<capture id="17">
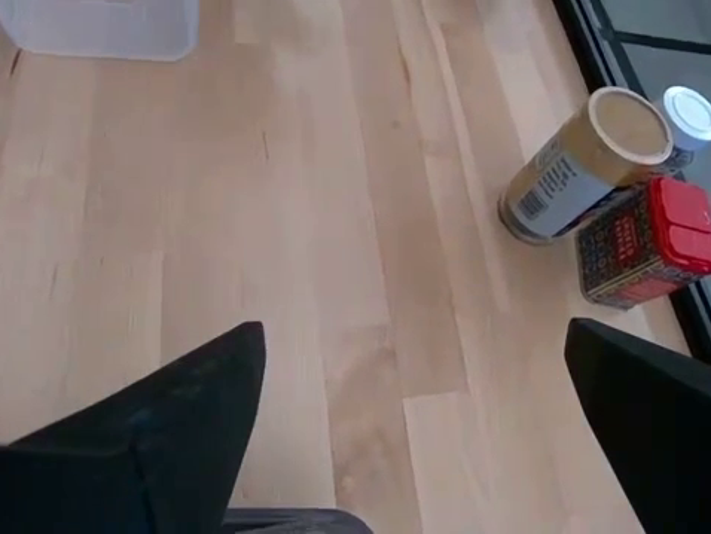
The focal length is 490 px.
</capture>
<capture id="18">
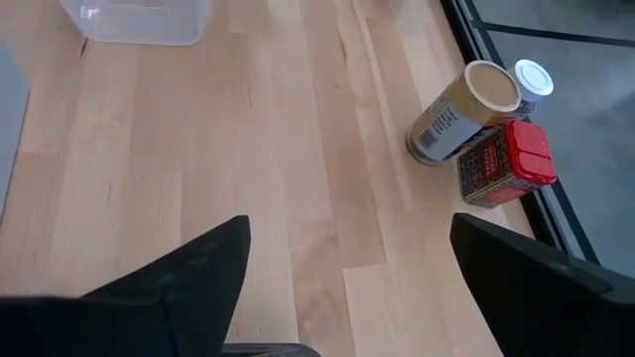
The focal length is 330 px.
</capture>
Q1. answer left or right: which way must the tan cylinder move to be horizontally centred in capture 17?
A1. left

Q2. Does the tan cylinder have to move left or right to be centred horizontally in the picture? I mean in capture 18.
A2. left

